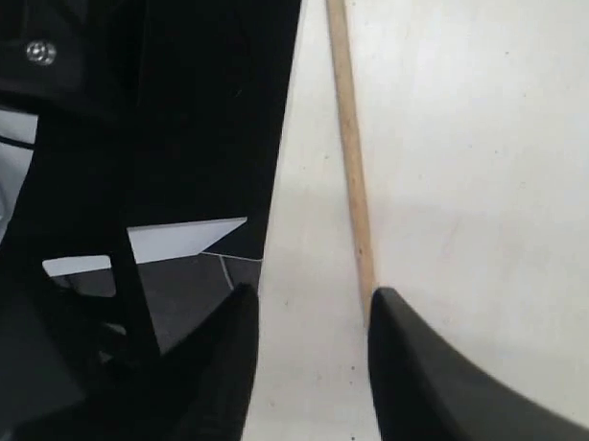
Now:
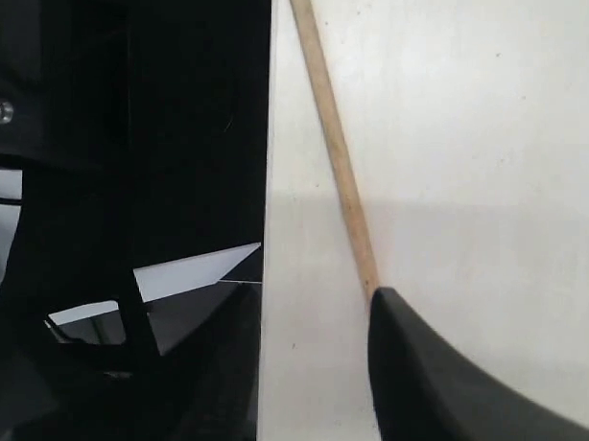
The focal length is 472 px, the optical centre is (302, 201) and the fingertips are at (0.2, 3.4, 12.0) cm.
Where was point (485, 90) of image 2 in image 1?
[490, 86]
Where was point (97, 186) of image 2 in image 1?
[104, 140]
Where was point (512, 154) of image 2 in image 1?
[509, 153]
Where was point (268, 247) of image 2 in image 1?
[271, 230]
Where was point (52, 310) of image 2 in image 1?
[50, 256]
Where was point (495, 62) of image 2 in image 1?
[503, 60]
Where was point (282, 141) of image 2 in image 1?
[299, 113]
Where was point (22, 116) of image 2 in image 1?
[61, 60]
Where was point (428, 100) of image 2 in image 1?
[437, 89]
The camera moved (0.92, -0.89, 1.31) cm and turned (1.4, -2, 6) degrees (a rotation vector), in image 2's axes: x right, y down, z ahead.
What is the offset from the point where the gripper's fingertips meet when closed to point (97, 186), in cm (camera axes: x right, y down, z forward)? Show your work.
Same point in image 1: (104, 140)
Lens distortion: small
Corrected for the turn = (104, 140) rotated by (-1.4, 2, -6) degrees = (119, 172)
Parallax in x = 119 - 97 = 22 px
Pixels from centre = 119 - 302 = -183 px
Depth = (focal length * move right - pixels from centre * move ahead) / parallax = (472 * 0.92 - (-183) * 1.31) / 22 = (434.24 - (-239.73)) / 22 = 673.97 / 22 = 30.6 cm
Right of the camera = (x - centre x) * depth / focal length = (97 - 302) * 30.6 / 472 = -13.3 cm
Down from the camera = (y - centre y) * depth / focal length = (186 - 201) * 30.6 / 472 = -1.0 cm
From the fingertips = (right, down, depth) - fingertips = (-13.3, -1.0, 30.6) - (0.2, 3.4, 12.0) = (-13.5, -4.4, 18.6) cm
Between the fingers? no
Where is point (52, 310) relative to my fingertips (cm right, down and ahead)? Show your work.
Same point in image 1: (50, 256)
Lens distortion: small
Corrected for the turn = (50, 256) rotated by (-1.4, 2, -6) degrees = (77, 292)
Parallax in x = 77 - 52 = 25 px
Pixels from centre = 77 - 302 = -225 px
Depth = (focal length * move right - pixels from centre * move ahead) / parallax = (472 * 0.92 - (-225) * 1.31) / 25 = (434.24 - (-294.75)) / 25 = 728.99 / 25 = 29.2 cm
Right of the camera ≈ -15.3 cm
Down from the camera ≈ 6.7 cm
From the fingertips = (right, down, depth) - fingertips = (-15.3, 6.7, 29.2) - (0.2, 3.4, 12.0) = (-15.5, 3.3, 17.2) cm
Between the fingers? no
